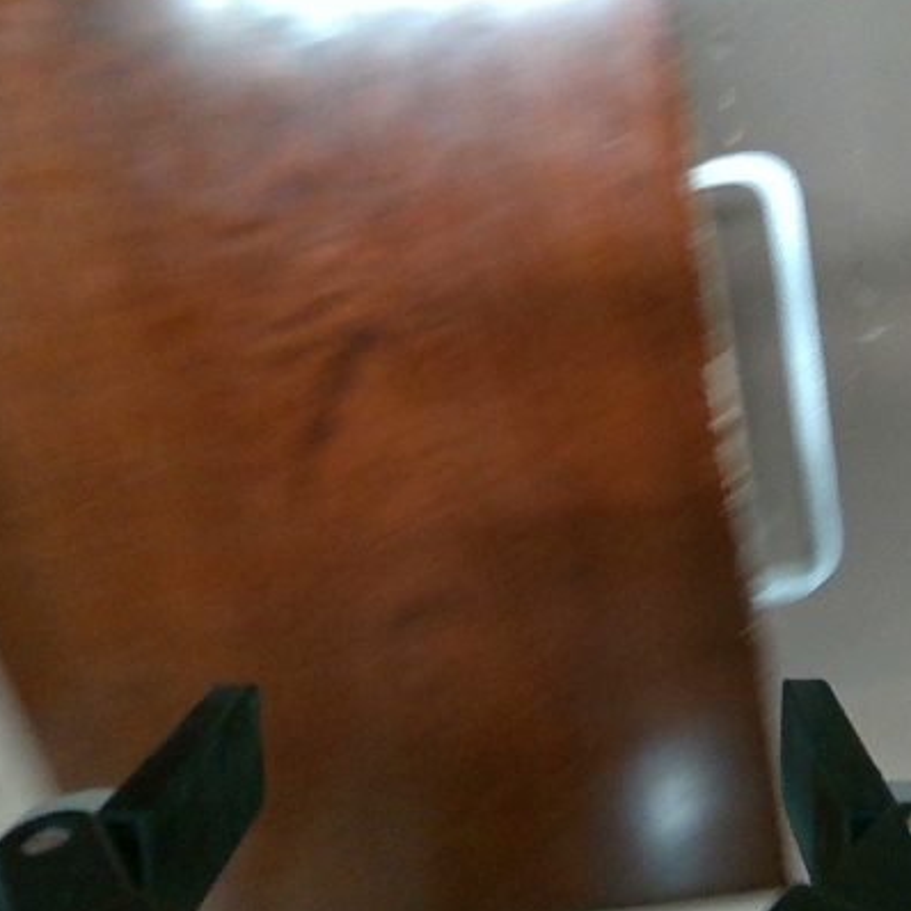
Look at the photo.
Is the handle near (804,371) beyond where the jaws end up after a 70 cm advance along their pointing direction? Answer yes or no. no
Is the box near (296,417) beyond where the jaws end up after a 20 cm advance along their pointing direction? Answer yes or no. no
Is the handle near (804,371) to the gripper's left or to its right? Hmm, right.
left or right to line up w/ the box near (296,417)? Confirmed: left.
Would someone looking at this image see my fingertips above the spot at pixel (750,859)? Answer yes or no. Yes.
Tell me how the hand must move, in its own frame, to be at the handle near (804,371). It's 13.1 cm right, 4.0 cm up and 31.3 cm forward in the gripper's frame.
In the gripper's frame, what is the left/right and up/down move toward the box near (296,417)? The in-plane displacement from the gripper axis to the box near (296,417) amounts to 7.3 cm left and 4.2 cm up.
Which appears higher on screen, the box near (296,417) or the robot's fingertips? The box near (296,417) is higher in the 2D image.
